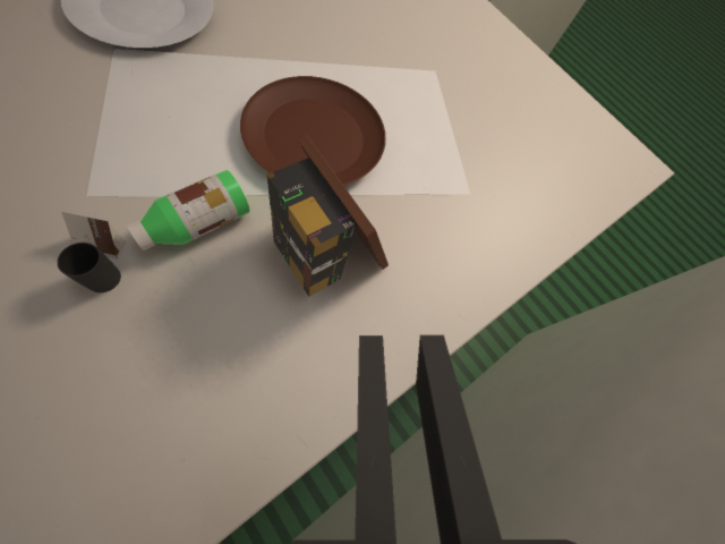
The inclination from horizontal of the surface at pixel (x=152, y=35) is 14°.
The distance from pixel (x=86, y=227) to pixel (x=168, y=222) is 85 millimeters.
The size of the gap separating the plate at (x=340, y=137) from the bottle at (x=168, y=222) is 44 millimeters.
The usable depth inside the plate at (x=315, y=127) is 14 millimeters.
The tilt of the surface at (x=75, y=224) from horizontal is 64°.
